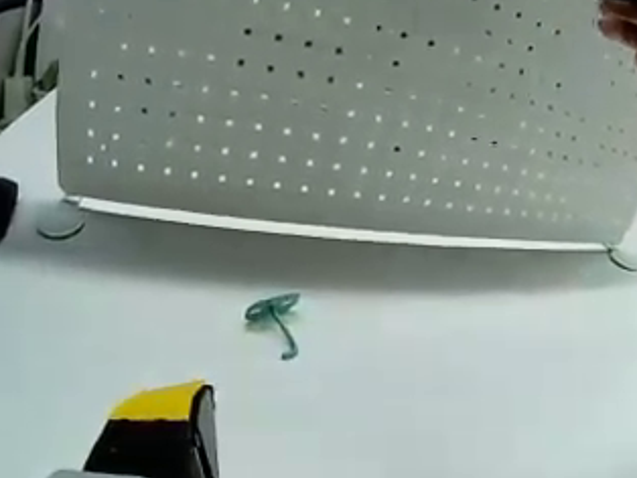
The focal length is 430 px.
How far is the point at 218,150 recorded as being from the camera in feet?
1.204

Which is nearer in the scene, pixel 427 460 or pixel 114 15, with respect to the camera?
pixel 427 460

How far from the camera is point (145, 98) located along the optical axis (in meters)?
0.331

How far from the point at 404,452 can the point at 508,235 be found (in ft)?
1.060

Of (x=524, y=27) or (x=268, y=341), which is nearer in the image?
(x=268, y=341)

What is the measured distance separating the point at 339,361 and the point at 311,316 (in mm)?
47

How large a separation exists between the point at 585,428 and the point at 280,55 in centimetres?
37.7

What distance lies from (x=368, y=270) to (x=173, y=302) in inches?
7.10

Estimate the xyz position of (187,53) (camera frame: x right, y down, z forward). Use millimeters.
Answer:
(-115, -142, 317)

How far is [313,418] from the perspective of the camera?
0.252 metres

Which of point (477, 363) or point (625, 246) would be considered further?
point (625, 246)

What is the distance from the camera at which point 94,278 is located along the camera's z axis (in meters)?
0.309

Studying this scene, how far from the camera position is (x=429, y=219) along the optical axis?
44.0cm

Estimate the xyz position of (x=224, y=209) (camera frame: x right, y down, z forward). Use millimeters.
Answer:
(-90, -25, 399)

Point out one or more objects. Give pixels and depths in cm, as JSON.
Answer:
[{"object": "loose green hook", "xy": [272, 314], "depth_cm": 31.5}, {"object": "white perforated mounting plate", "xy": [307, 31], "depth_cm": 31.8}, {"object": "white table", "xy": [467, 436], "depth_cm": 24.9}]

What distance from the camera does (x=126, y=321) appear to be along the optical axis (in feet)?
0.934

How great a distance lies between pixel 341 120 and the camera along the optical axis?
367mm

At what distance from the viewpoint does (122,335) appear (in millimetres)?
273
